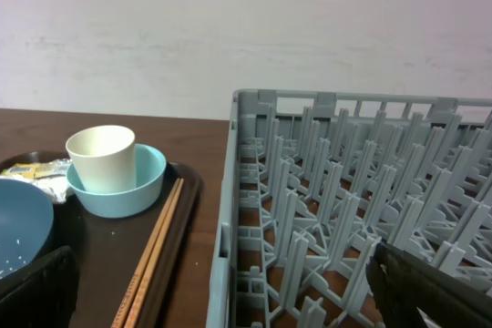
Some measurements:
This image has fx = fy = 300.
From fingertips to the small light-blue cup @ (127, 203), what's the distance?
roughly 265 millimeters
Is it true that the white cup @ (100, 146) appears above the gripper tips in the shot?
yes
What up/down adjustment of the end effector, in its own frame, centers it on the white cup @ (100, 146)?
60 millimeters down
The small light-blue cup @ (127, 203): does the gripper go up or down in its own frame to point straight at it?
down
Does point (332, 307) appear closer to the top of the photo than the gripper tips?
no
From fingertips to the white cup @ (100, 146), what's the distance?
roughly 307 millimeters
